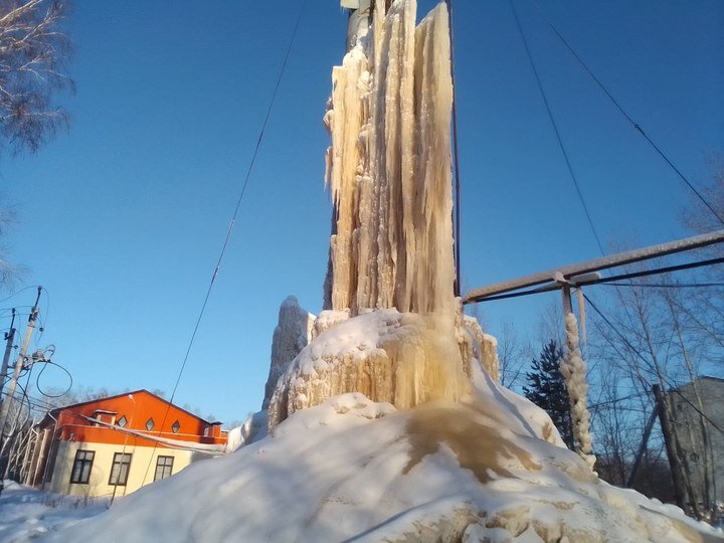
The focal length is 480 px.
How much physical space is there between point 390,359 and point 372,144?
3634mm

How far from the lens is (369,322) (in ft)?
20.0

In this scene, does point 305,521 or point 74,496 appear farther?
point 74,496

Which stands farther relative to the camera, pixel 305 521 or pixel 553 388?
pixel 553 388

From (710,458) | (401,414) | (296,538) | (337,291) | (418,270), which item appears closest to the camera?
(296,538)

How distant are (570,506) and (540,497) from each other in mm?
217

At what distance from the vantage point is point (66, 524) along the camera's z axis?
211 inches

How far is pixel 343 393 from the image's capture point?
18.6 feet

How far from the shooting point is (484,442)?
4484 millimetres

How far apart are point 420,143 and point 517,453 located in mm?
4289

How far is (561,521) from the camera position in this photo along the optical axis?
11.1ft

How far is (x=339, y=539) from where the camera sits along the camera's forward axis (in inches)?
137

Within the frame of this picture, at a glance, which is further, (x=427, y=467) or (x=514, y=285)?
(x=514, y=285)

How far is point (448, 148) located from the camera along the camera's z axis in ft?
20.9

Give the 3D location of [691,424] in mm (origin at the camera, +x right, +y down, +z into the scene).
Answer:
(11874, 5529, 17234)

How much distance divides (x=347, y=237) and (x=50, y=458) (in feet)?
65.7

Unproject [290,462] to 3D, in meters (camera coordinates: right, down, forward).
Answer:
(-0.70, 1.85, 4.64)

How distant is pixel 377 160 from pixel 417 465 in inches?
186

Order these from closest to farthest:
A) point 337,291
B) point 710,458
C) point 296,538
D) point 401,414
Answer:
point 296,538
point 401,414
point 337,291
point 710,458

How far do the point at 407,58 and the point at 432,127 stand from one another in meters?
1.42

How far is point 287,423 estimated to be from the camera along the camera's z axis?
5367 mm

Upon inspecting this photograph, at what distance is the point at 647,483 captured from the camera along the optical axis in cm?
1859

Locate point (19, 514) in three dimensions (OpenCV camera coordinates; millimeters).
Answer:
(-6447, 4573, 9000)
